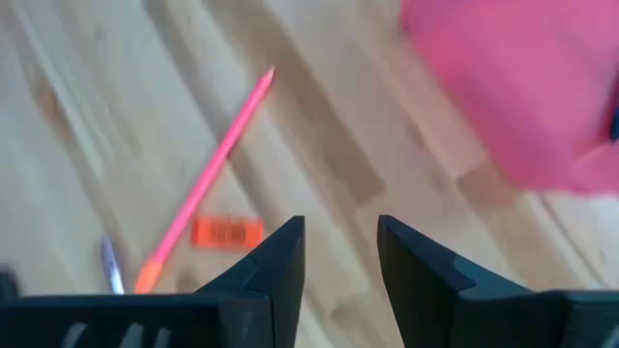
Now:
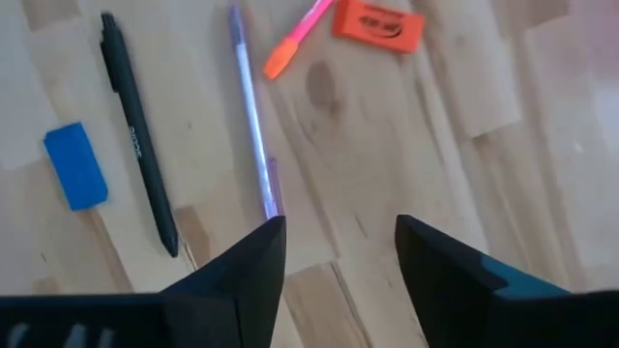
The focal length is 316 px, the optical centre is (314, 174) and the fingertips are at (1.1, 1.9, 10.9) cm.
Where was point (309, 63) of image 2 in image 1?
[176, 270]
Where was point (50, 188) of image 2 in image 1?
out of view
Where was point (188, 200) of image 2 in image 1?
out of view
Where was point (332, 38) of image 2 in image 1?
[192, 249]
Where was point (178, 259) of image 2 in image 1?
out of view
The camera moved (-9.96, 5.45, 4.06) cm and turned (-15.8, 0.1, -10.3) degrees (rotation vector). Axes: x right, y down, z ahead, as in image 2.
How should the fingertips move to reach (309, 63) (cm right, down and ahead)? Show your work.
Same point in image 1: (176, 270)
Lens distortion: small
Without the rotation = (176, 270) rotated by (15.8, -0.1, 10.3) degrees = (173, 156)
Parallax in x = 173 - 309 = -136 px
Pixels from centre = 173 - 314 = -141 px
Depth = (focal length * move right - pixels from centre * move ahead) / parallax = (316 * (-9.96) - (-141) * 4.06) / (-136) = (-3147.36 - (-572.46)) / (-136) = -2574.9 / (-136) = 18.9 cm
Right of the camera = (x - centre x) * depth / focal length = (309 - 314) * 18.9 / 316 = -0.3 cm
Down from the camera = (y - centre y) * depth / focal length = (63 - 174) * 18.9 / 316 = -6.6 cm
From the fingertips = (right, down, depth) - fingertips = (-0.3, -6.6, 18.9) - (1.1, 1.9, 10.9) = (-1.4, -8.5, 8.0) cm
Would the fingertips close on that exact spot? no
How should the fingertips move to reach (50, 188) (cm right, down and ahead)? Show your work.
Same point in image 1: out of view, so can't triangulate
Depth ~ 19.0 cm
Right of the camera ~ -16.1 cm
Down from the camera ~ 0.9 cm
From the fingertips = (right, down, depth) - fingertips = (-16.1, 0.9, 19.0) - (1.1, 1.9, 10.9) = (-17.2, -1.0, 8.1) cm
Would the fingertips close on that exact spot? no
